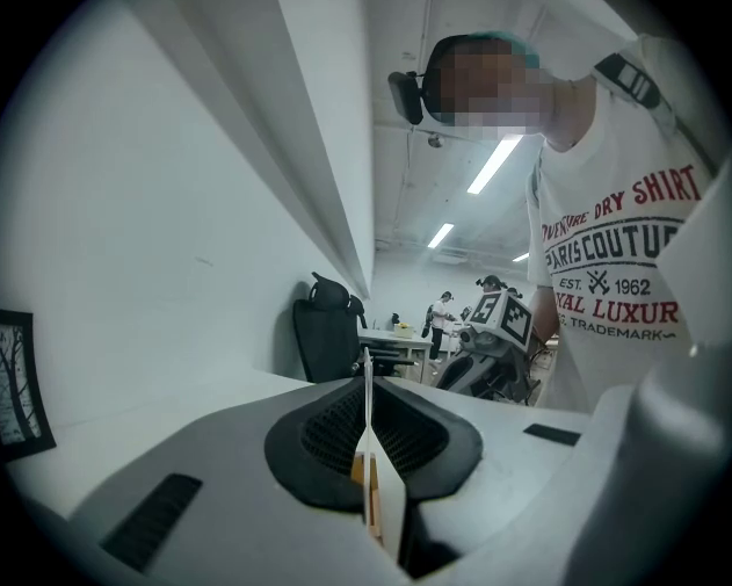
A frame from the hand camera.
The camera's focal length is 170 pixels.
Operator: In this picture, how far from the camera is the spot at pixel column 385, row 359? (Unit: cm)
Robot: 101.7
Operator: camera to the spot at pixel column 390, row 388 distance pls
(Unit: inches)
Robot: 3.8
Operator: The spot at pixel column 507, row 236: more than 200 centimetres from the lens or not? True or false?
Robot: True.
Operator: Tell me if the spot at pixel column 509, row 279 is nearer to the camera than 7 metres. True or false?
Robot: True.
